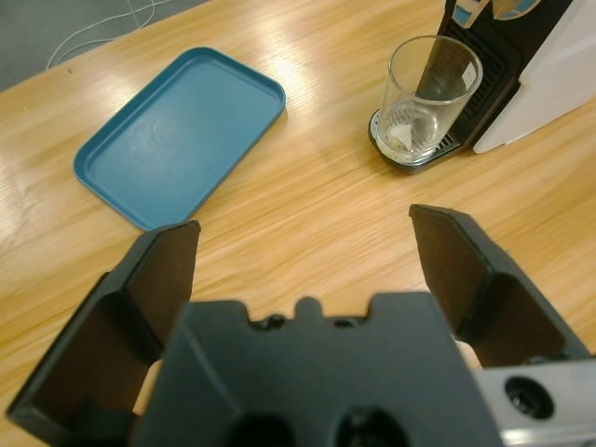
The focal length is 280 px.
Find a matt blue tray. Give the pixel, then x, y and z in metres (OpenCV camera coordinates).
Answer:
[182, 136], at (-0.148, -0.128, 0.338)

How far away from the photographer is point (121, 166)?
328 mm

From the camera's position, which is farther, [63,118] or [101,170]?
[63,118]

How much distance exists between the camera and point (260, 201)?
12.16 inches

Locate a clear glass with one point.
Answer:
[429, 99]

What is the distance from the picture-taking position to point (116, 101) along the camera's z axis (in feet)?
1.19

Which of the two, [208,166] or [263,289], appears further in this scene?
[208,166]

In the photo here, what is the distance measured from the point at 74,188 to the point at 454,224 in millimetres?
402

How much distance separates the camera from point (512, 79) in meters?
0.21

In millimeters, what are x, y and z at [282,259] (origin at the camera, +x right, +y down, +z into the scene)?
(-23, 19, 287)

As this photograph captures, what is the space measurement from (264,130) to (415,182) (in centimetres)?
18.6

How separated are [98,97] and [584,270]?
0.60m

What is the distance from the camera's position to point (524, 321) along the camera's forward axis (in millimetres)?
65

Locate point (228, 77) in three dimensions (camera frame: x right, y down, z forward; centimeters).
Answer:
(-9.9, -21.5, 36.3)

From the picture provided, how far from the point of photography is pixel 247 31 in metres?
0.39

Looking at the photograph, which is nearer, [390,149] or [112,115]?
[390,149]

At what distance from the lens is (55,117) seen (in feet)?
1.18

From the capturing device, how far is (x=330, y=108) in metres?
0.34

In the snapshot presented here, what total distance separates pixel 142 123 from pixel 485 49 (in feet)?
1.21
